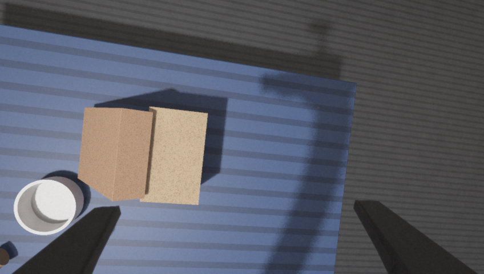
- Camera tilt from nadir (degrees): 11
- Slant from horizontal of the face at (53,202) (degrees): 0
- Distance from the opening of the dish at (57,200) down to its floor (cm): 3.7
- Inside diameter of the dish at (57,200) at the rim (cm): 8.2
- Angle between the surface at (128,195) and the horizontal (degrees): 34
